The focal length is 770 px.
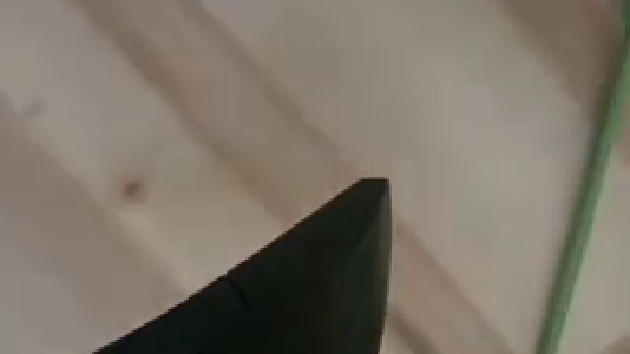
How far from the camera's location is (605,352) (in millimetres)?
199

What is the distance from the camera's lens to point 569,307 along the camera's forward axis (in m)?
0.196

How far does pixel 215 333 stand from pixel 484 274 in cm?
14.0

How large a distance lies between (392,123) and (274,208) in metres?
0.038

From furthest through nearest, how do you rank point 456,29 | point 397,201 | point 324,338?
point 397,201
point 456,29
point 324,338

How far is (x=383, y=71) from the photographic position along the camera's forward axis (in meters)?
0.182

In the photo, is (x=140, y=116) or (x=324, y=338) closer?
(x=324, y=338)

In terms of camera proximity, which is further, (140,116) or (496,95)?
(140,116)

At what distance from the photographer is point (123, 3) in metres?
0.190

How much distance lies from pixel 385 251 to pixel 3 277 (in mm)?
154

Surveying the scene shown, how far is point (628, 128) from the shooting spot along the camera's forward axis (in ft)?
0.571

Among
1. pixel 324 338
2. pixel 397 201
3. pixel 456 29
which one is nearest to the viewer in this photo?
pixel 324 338

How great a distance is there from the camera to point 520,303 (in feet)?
0.650

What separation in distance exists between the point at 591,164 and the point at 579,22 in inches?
1.41

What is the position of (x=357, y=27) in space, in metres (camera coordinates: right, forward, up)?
(0.010, 0.179, 0.035)

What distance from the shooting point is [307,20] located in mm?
181

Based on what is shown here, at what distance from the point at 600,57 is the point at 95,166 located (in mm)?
129

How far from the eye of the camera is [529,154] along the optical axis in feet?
0.597

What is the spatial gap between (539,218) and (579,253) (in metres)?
0.014

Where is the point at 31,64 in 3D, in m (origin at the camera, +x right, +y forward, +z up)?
(-0.067, 0.201, 0.028)

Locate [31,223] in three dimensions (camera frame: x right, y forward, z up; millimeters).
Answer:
(-71, 219, -11)

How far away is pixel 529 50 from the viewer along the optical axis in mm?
172

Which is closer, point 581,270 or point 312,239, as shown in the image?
point 312,239
